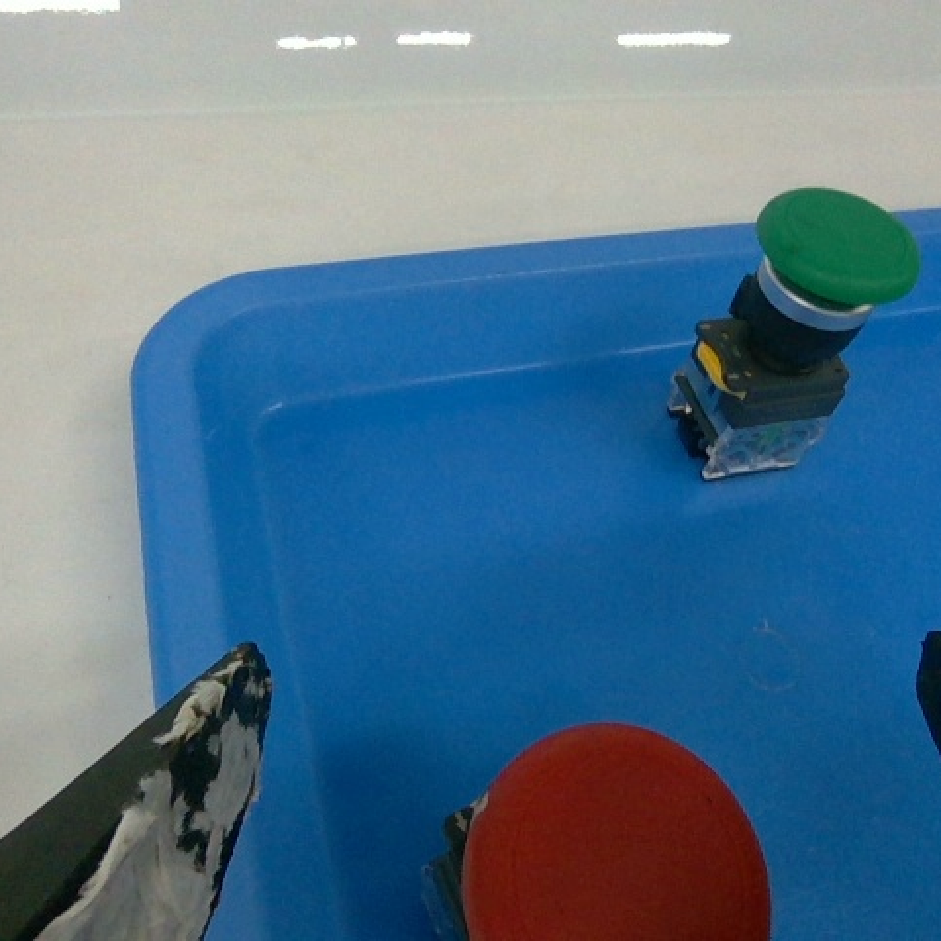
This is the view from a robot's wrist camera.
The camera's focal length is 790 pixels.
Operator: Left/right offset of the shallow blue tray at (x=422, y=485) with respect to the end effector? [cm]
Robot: Left 4 centimetres.
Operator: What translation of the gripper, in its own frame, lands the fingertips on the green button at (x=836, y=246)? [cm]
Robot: Right 6 centimetres / up 3 centimetres / forward 10 centimetres.
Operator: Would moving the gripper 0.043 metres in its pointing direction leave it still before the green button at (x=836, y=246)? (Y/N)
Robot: Y.
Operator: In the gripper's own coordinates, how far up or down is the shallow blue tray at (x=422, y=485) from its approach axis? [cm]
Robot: Down 4 centimetres.
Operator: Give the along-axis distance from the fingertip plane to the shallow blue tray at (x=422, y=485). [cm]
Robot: Approximately 11 centimetres.
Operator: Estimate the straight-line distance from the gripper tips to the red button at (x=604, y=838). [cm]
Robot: Approximately 2 centimetres.
